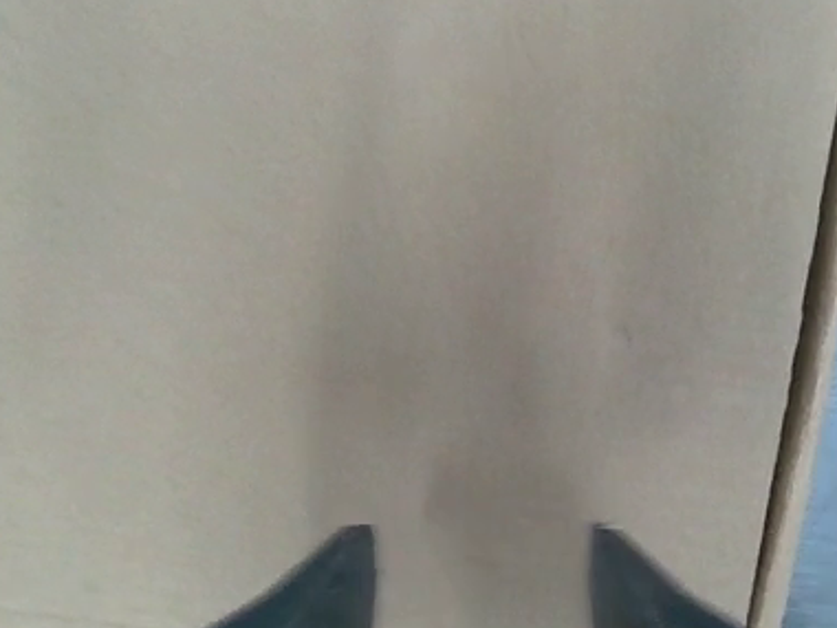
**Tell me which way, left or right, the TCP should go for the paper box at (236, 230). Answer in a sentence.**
I'm going with left.

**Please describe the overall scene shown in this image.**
A plain, tan cardboard surface fills most of the view, with soft shadows running down its middle. Its edge is visible on the right, beyond which there is a blue area. Two blurry, dark gripper tips extend into the frame from the bottom.

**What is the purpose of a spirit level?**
A spirit level is used to check whether a surface is horizontal or vertical.

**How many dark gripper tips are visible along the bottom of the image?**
Two gripper tips

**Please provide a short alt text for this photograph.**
A close view of a plain brown cardboard surface, with dark gripper tips at the bottom and a strip of blue at the right.

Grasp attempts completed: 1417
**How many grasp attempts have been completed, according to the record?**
A total of 1417 grasp attempts have been completed.

